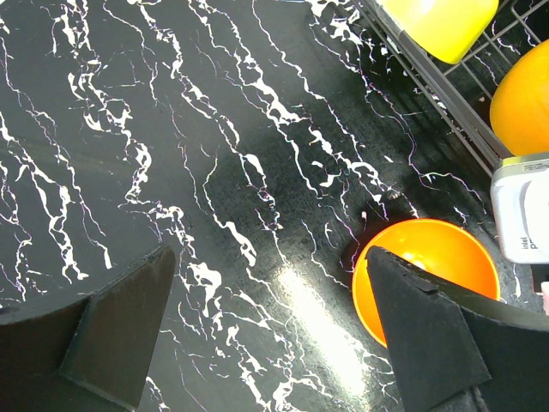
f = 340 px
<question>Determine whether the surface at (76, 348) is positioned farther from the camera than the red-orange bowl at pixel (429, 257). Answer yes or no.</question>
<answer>No</answer>
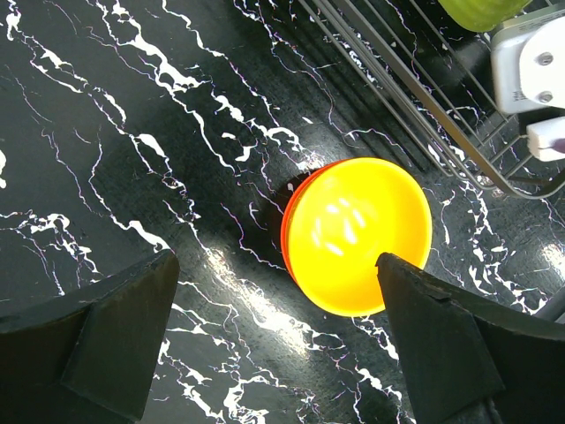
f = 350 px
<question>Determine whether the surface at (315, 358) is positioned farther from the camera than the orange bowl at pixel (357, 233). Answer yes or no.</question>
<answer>Yes</answer>
